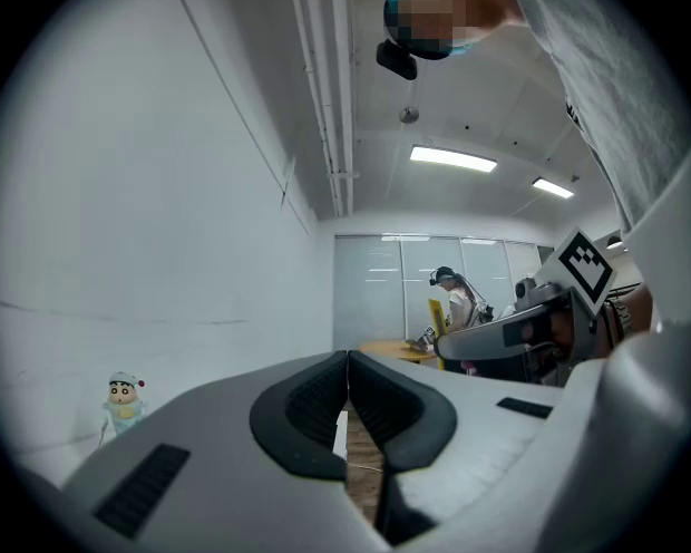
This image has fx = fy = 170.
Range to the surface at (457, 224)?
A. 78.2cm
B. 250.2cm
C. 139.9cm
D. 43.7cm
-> B
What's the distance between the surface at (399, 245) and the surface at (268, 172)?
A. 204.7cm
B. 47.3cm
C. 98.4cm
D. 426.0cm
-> A
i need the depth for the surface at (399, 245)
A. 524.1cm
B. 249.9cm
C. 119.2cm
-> B
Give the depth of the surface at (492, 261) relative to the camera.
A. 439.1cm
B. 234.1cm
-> B
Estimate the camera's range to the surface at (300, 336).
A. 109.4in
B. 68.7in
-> B
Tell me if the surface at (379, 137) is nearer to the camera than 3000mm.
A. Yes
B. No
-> A
